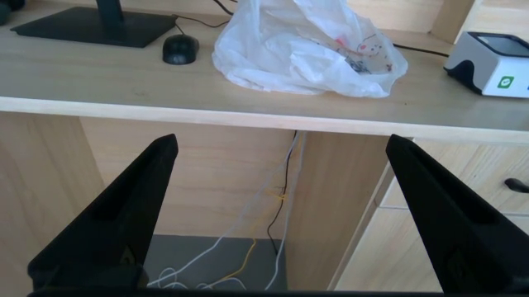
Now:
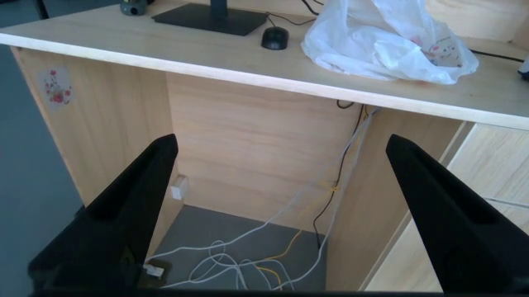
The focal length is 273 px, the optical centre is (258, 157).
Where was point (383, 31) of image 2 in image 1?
[300, 39]
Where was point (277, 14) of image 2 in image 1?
[187, 16]
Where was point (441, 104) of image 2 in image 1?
[376, 121]
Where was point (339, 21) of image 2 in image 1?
[251, 27]
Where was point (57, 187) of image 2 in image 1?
out of view
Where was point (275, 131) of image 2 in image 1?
[212, 143]
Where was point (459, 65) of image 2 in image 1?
[389, 67]
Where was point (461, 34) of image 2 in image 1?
[384, 26]
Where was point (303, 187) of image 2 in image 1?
[252, 197]
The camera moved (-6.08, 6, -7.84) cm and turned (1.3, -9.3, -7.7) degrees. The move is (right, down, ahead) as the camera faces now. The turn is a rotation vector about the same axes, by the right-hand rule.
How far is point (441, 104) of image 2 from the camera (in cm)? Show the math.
Same point in image 1: (376, 121)
Lens distortion: small
Without the rotation = (376, 121) rotated by (-1.3, 9.3, 7.7) degrees = (436, 145)
Parallax in y = 145 - 104 = 41 px
Pixels from centre = 145 - 157 = -12 px
Depth = (focal length * move down - pixels from centre * move ahead) / parallax = (273 * 6 - (-12) * (-7.84)) / 41 = (1638 - 94.08) / 41 = 1543.92 / 41 = 37.7 cm
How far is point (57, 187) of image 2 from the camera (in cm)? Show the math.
Same point in image 1: out of view, so can't triangulate
Estimated depth ~ 133.5 cm
